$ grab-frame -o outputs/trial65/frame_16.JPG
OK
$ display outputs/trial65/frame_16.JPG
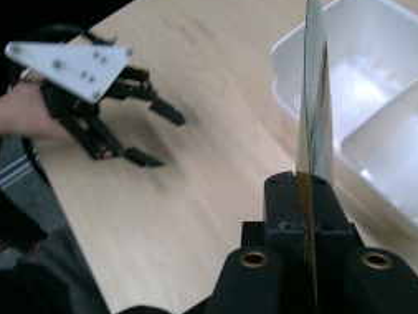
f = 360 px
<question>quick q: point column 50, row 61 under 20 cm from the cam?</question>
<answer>No.</answer>
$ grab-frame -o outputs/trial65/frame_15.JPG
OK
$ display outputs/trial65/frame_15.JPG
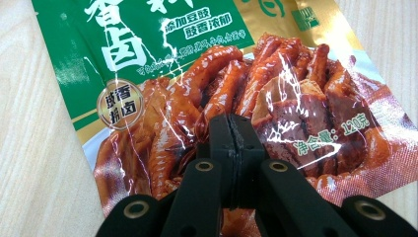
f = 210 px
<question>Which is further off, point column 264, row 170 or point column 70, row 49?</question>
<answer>Point column 70, row 49.</answer>
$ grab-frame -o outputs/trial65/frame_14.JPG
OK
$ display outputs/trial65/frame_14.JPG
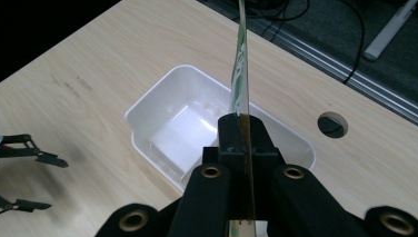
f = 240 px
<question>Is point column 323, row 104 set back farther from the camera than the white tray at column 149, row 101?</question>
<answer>Yes.</answer>
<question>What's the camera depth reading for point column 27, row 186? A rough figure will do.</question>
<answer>Roughly 40 cm.</answer>
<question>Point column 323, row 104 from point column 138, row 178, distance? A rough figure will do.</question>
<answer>Roughly 34 cm.</answer>
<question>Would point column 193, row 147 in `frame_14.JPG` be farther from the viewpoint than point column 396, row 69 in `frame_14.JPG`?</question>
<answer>No.</answer>
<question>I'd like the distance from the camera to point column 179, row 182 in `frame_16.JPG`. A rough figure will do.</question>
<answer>Roughly 43 cm.</answer>
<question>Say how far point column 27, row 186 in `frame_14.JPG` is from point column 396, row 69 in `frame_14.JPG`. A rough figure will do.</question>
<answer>Roughly 153 cm.</answer>
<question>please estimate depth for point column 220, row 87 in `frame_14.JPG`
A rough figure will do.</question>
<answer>Roughly 35 cm.</answer>
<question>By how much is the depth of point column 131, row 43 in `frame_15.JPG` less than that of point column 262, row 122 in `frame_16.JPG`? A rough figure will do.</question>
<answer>32 cm.</answer>
